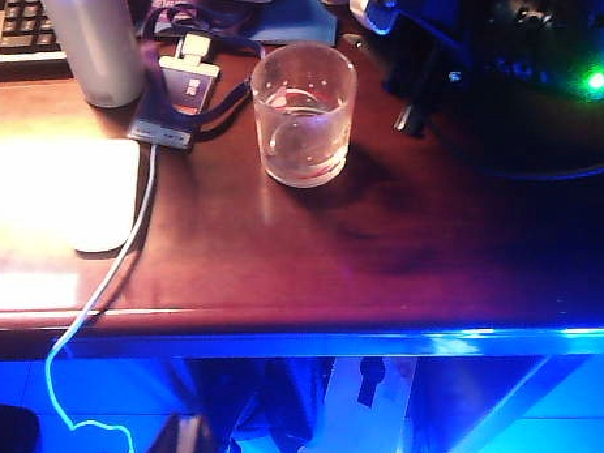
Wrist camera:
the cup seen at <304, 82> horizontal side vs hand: Right.
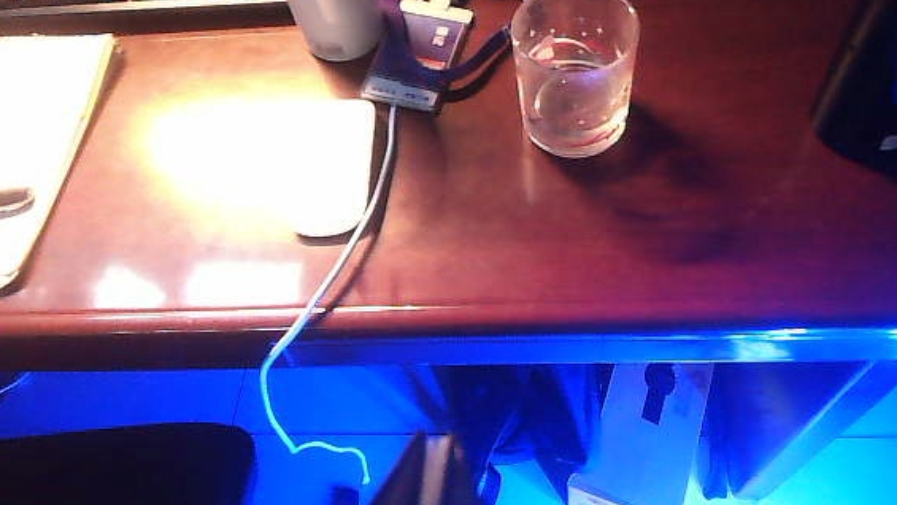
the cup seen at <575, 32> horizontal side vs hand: Right.
